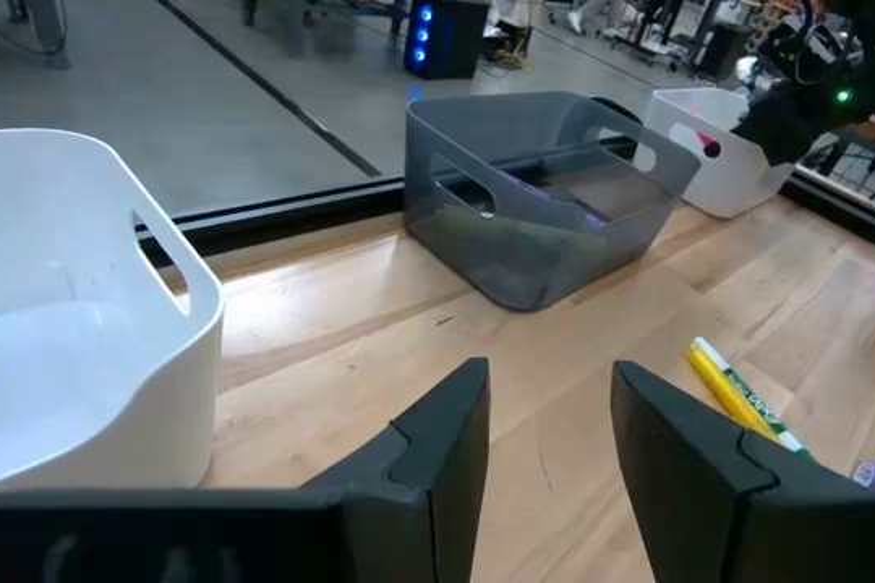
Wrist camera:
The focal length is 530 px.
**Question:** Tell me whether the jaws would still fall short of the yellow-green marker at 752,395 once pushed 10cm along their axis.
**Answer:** Yep

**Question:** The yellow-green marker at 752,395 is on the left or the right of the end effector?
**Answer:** For the yellow-green marker at 752,395, it's right.

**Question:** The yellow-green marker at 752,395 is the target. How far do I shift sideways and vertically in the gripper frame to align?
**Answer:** Move 13.0cm right and 10.5cm down.

